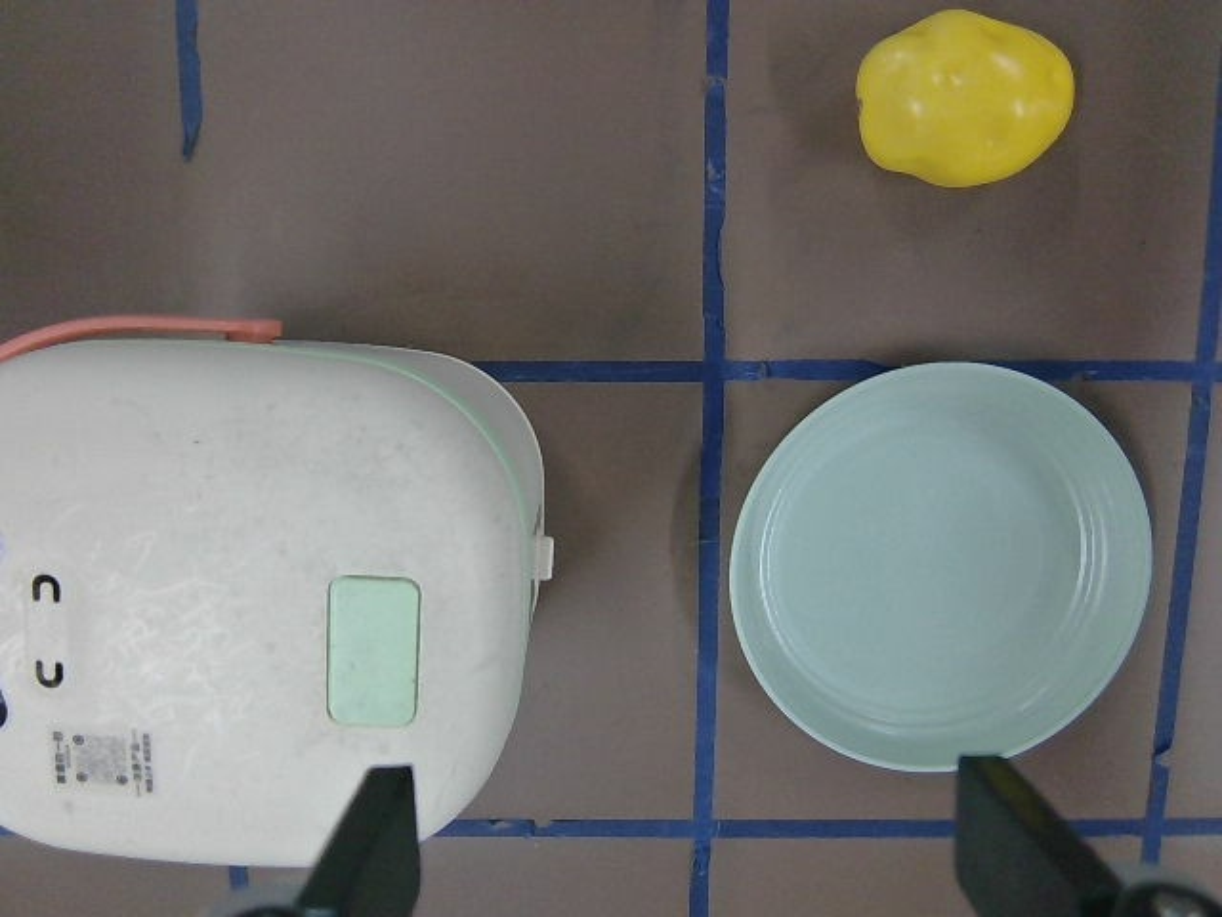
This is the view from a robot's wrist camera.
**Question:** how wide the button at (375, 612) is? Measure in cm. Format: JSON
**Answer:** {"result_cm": 2.5}

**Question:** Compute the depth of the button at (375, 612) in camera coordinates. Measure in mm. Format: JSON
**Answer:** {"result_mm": 254}

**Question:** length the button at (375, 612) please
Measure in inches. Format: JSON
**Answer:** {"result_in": 1.8}

